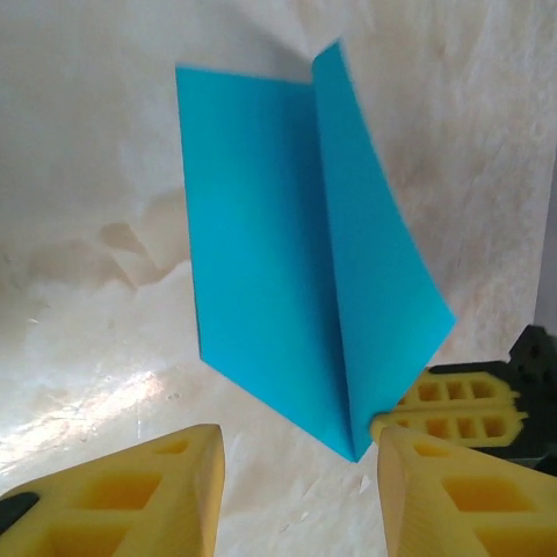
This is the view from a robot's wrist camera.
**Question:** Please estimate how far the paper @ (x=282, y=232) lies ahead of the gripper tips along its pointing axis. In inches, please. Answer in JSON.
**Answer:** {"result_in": 4.2}

